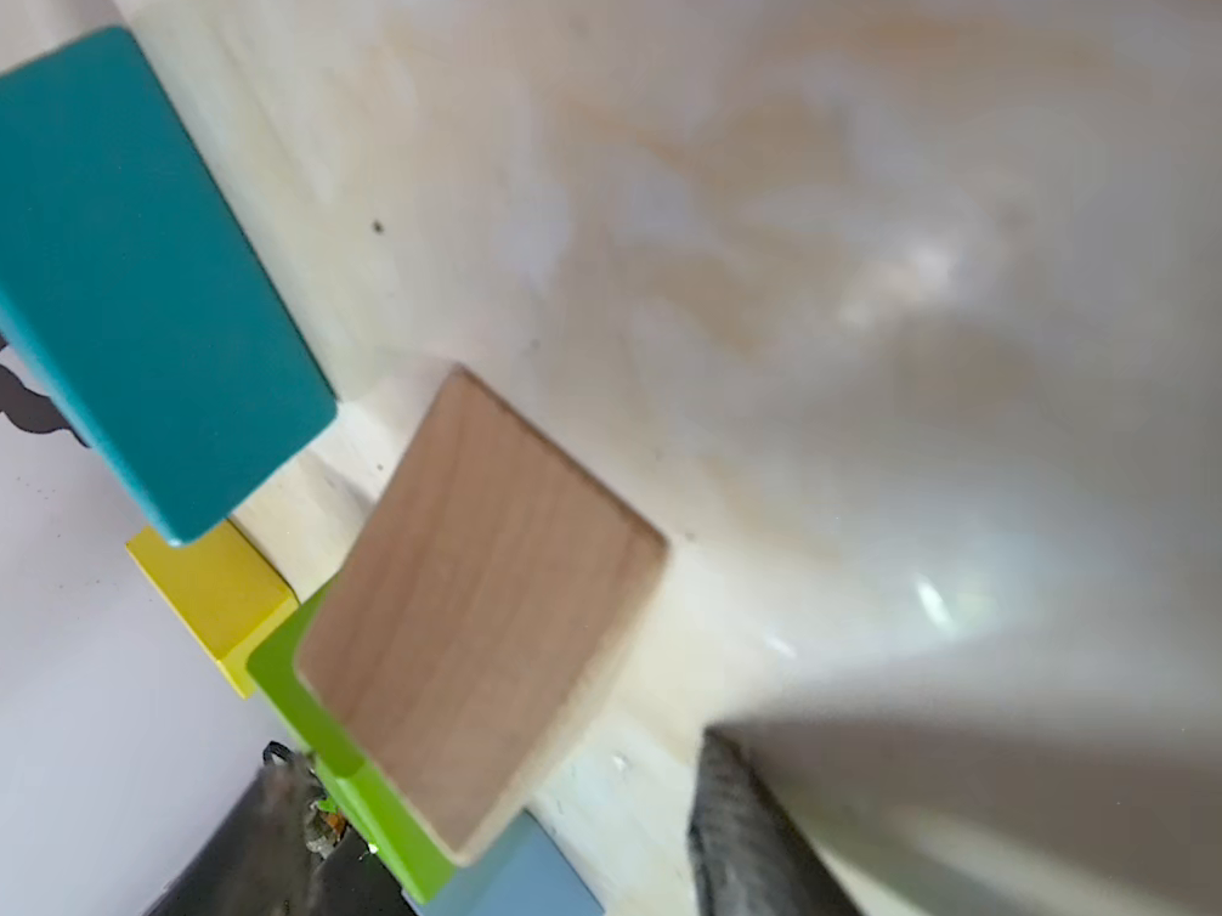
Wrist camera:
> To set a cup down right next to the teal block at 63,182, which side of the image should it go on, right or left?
left
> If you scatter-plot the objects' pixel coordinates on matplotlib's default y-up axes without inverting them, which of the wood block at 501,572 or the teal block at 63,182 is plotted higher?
the wood block
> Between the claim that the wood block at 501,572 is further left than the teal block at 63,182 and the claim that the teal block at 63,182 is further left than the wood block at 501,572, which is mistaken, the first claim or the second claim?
the first claim
